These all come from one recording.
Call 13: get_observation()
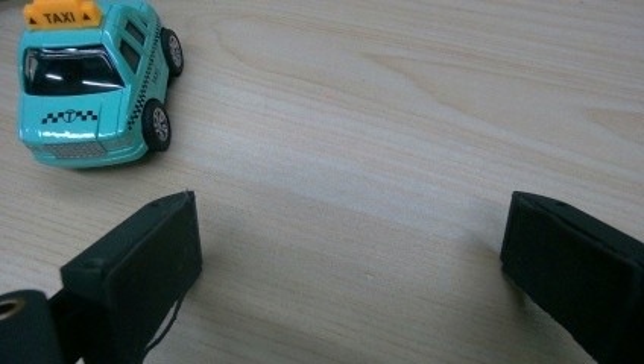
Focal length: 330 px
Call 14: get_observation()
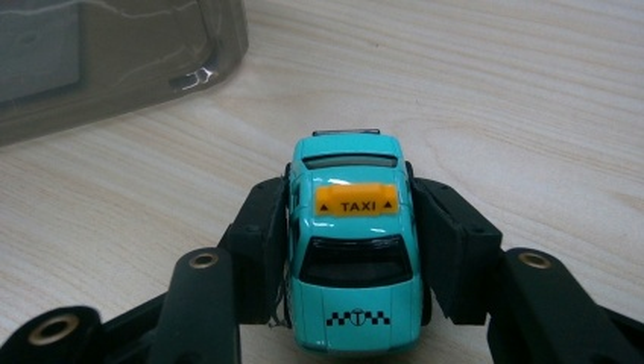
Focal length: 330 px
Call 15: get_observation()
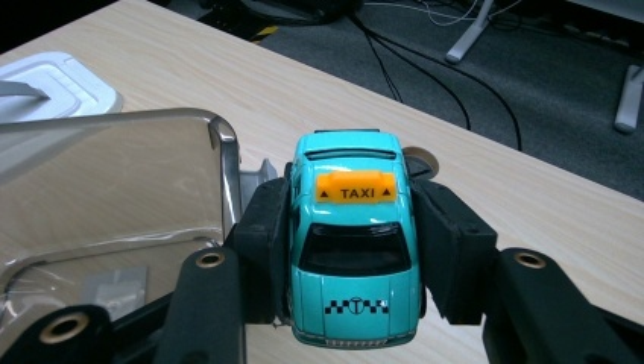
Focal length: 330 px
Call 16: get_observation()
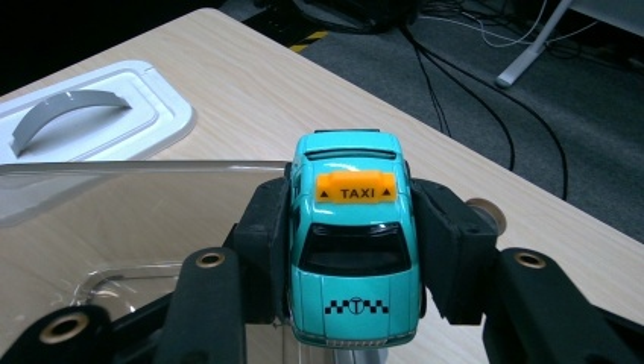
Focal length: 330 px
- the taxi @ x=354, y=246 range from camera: 84 mm
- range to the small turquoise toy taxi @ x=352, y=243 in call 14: 72 mm
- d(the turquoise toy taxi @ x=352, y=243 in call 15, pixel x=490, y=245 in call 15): 31 mm
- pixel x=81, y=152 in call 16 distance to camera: 363 mm
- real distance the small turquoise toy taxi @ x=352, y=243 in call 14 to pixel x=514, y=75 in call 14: 123 mm
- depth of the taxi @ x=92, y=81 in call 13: 99 mm
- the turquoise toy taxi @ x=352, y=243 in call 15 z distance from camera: 84 mm
